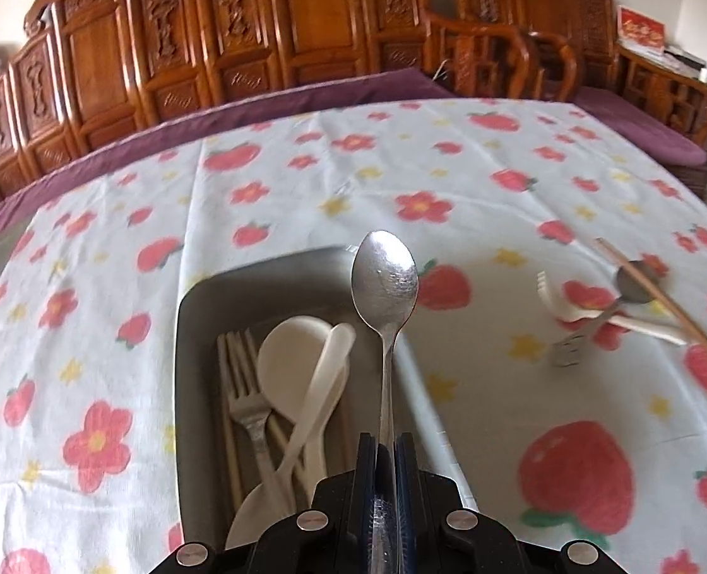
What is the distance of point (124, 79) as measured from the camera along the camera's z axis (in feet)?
3.066

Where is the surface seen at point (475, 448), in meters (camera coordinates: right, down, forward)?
(0.069, 0.091, 0.199)

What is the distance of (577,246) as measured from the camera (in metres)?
0.317

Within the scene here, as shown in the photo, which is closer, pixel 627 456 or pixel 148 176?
pixel 627 456

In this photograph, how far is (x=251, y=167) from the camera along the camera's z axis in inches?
17.92

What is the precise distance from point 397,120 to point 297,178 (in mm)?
203

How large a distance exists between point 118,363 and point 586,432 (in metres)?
0.338

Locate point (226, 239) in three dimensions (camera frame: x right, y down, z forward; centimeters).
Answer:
(-12.0, -4.7, 35.3)

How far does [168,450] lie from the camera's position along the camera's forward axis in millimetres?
210

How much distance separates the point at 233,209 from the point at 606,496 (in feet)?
1.332

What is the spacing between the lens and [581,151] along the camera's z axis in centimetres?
47.0

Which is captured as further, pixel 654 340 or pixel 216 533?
pixel 654 340

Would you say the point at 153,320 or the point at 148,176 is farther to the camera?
the point at 148,176

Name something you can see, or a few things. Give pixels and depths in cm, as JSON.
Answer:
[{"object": "metal spoon", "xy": [385, 291], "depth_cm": 16.1}, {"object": "grey metal utensil box", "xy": [196, 310], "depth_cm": 22.9}]

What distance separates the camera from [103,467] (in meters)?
0.201

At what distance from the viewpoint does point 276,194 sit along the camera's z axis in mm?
401

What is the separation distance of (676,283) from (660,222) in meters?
0.114

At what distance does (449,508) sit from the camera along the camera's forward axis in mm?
80
